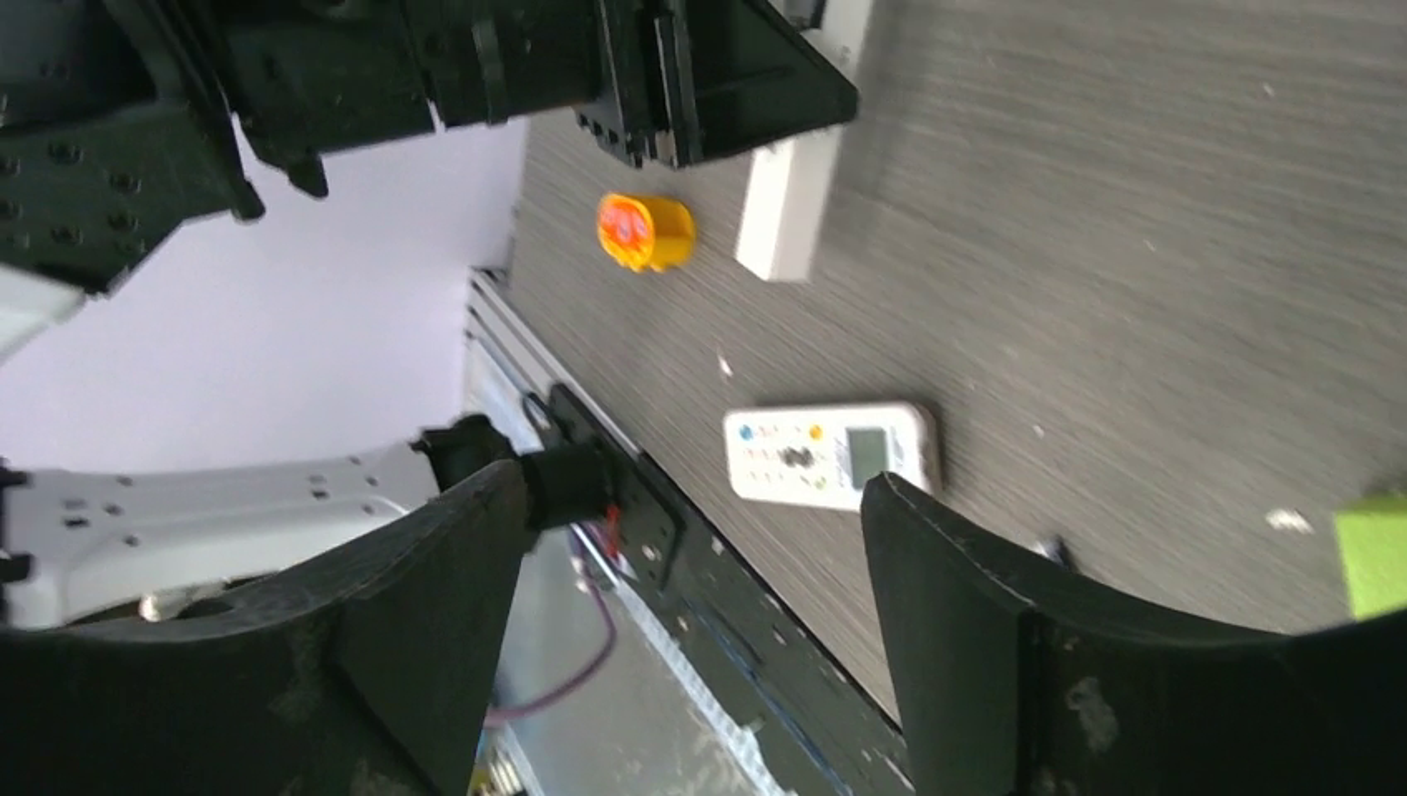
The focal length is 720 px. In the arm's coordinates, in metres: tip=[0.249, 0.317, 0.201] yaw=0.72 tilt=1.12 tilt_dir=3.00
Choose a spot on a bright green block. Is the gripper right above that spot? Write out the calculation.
Bright green block: pixel (1369, 523)
Spot straight below the gripper: (1109, 411)
Error right in the image ≈ 0.078 m
Error up in the image ≈ -0.019 m
Image right, in the arm's axes = (cos(yaw), sin(yaw)) = (cos(0.72), sin(0.72)) = (0.752, 0.659)
Image up, in the arm's axes = (-sin(yaw), cos(yaw)) = (-0.659, 0.752)
Move = error right * image right + error up * image up = 0.078 * (0.752, 0.659) + (-0.019) * (-0.659, 0.752) = (0.071, 0.037) m
Goal = tip + move = (0.249, 0.317) + (0.071, 0.037) = (0.320, 0.354) m
Distance to move = sqrt(0.071^2 + 0.037^2) = 0.080 m
Lined up (within 0.02 m)? 0.080 >= 0.02, so no
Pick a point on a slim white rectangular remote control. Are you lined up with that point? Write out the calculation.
Slim white rectangular remote control: pixel (808, 451)
Spot straight below the gripper: (1109, 411)
Error right in the image ≈ -0.130 m
Error up in the image ≈ -0.034 m
Image right, in the arm's axes = (cos(yaw), sin(yaw)) = (cos(0.72), sin(0.72)) = (0.752, 0.659)
Image up, in the arm's axes = (-sin(yaw), cos(yaw)) = (-0.659, 0.752)
Move = error right * image right + error up * image up = -0.130 * (0.752, 0.659) + (-0.034) * (-0.659, 0.752) = (-0.075, -0.111) m
Goal = tip + move = (0.249, 0.317) + (-0.075, -0.111) = (0.174, 0.206) m
Distance to move = sqrt((-0.075)^2 + (-0.111)^2) = 0.134 m
Lined up (within 0.02 m)? 0.134 >= 0.02, so no
